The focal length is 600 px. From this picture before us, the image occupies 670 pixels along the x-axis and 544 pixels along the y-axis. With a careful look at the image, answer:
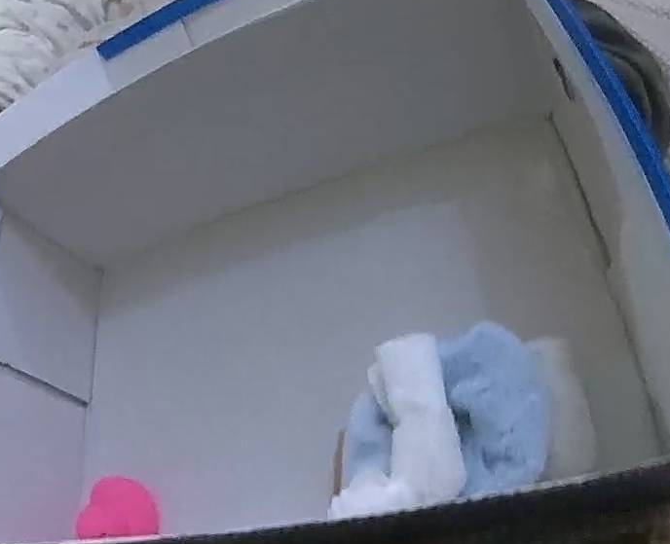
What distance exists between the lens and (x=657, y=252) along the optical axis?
0.178 metres

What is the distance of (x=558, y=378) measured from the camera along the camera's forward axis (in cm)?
22.2

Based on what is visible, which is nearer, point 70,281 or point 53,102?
point 70,281

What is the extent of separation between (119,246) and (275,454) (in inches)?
7.96

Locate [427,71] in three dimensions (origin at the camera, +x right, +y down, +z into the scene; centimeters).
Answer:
(4.9, -10.9, 30.6)

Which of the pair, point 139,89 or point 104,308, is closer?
point 139,89

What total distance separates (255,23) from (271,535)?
0.755 ft

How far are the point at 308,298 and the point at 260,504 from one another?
0.116m

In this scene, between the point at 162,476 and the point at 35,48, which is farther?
the point at 35,48

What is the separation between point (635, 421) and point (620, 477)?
0.117 meters

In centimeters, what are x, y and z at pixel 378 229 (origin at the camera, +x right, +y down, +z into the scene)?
(2.4, -2.5, 33.9)

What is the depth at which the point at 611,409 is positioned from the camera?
0.239 m

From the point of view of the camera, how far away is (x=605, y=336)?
0.256 metres

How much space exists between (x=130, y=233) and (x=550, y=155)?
271 millimetres

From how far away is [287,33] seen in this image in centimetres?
28.1

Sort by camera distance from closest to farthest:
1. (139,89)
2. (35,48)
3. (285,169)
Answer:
(139,89) < (285,169) < (35,48)

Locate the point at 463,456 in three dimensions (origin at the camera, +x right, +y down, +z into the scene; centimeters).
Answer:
(5.0, 6.9, 21.9)

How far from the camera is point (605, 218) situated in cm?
26.5

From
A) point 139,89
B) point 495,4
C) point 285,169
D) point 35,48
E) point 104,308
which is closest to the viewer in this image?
point 495,4

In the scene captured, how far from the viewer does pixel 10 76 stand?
75.0 cm

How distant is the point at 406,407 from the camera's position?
21.7cm

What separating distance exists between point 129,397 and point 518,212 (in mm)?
256

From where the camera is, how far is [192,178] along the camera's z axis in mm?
360
